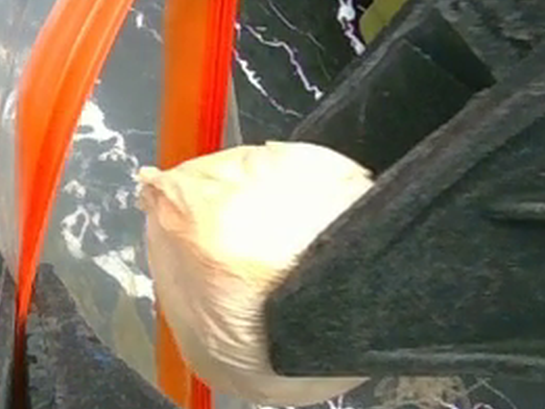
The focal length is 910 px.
How far is point (111, 257) from me, looking through this camera?
1. 68 cm
2. 38 cm
-> 2. 38 cm
Which is the closer of the two, point (408, 205) or point (502, 1)?
1. point (502, 1)
2. point (408, 205)
-> 2. point (408, 205)
Work out whether point (383, 55) or point (531, 289) is the more distant one.
1. point (531, 289)
2. point (383, 55)
-> 2. point (383, 55)
Range to point (216, 203)?
1. 14 cm
2. 10 cm
-> 1. 14 cm
Estimate the distance between the camera and point (470, 165).
1. 7 cm
2. 13 cm
3. 24 cm
4. 45 cm
-> 2. 13 cm
distance from point (111, 257) to point (502, 1)?
1. 14 cm
2. 24 cm
-> 2. 24 cm
